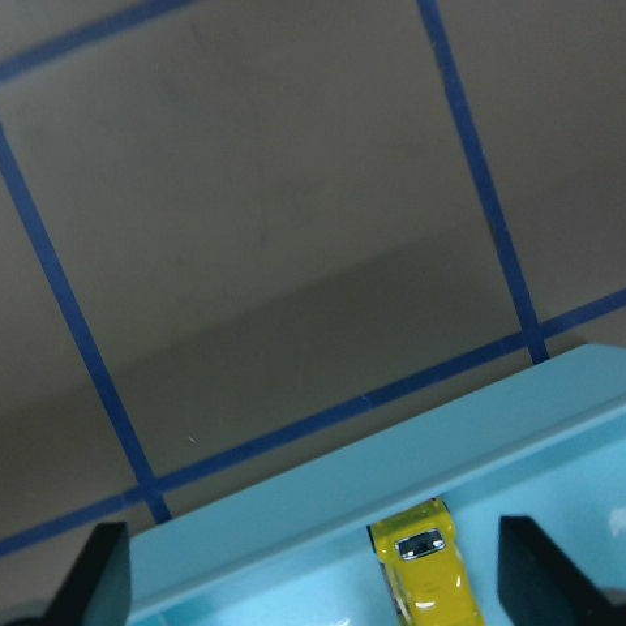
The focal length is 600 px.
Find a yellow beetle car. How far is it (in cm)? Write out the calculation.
Position in the image: (414, 541)
Opposite edges: (387, 583), (460, 561)
Size in the image = sqrt((460 - 387)^2 + (583 - 561)^2) = 76 px
Physical size: about 4.3 cm
Distance = focal length * physical size / size in the image = 600 * 4.3 / 76 = 33.9 cm
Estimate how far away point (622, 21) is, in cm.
32.8
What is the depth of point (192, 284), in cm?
33.9
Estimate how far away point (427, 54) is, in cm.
32.7
